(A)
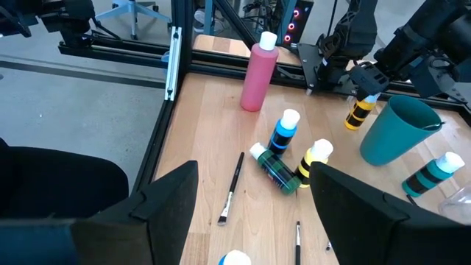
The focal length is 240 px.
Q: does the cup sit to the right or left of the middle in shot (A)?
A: Right
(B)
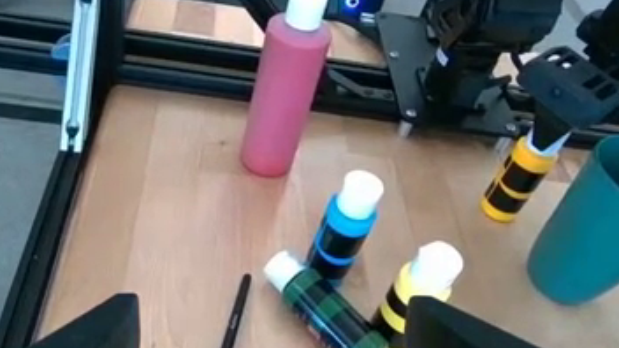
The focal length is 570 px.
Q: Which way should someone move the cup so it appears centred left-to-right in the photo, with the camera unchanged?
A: Left
